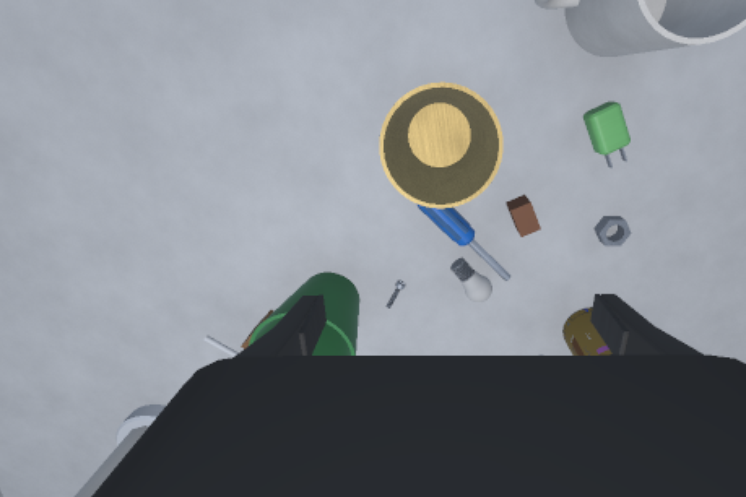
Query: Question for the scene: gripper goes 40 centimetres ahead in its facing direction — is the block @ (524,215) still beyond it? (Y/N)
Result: N
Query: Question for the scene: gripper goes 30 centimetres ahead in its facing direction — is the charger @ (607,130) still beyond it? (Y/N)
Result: N
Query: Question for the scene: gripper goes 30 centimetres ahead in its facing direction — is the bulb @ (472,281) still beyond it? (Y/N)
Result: N
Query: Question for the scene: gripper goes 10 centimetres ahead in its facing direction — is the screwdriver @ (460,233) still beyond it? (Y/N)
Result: Y
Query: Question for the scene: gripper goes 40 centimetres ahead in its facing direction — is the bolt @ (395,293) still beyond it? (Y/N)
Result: N
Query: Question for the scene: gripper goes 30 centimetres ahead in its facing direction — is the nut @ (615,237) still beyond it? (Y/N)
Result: N
